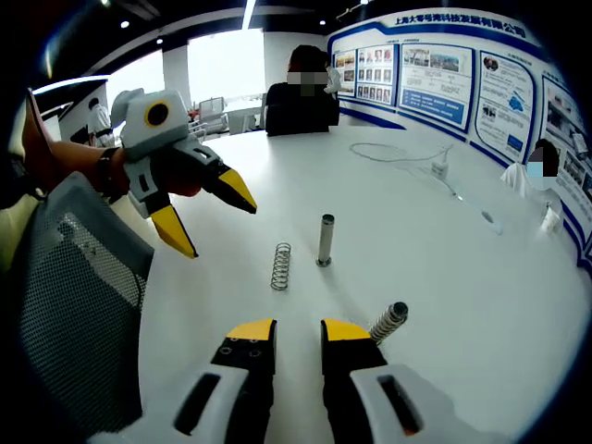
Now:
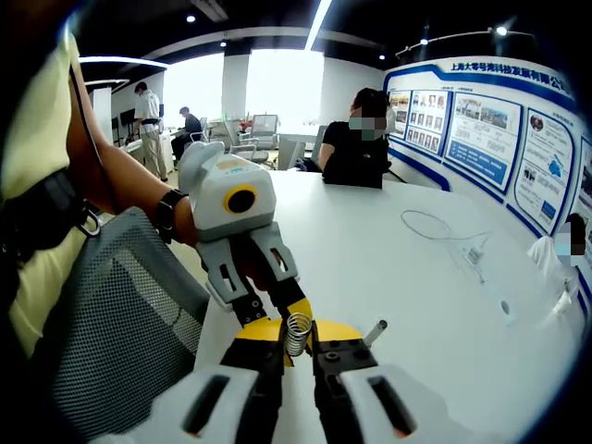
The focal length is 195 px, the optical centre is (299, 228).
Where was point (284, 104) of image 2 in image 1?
[229, 85]
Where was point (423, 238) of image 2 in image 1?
[376, 161]
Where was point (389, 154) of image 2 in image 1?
[342, 114]
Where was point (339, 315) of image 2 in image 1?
[287, 235]
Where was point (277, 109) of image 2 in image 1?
[222, 92]
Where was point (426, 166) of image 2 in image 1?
[381, 118]
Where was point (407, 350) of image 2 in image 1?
[378, 260]
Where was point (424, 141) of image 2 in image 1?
[375, 94]
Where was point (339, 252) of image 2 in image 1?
[283, 182]
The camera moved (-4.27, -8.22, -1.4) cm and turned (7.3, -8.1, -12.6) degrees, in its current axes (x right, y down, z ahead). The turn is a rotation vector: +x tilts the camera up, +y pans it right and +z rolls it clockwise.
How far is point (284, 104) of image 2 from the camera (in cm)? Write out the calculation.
In image 1: (229, 85)
Lens distortion: too large to triangulate
Depth ≈ 374.4 cm
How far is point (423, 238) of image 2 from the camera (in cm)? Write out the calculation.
In image 1: (376, 161)
Lens distortion: too large to triangulate
Depth ≈ 42.5 cm
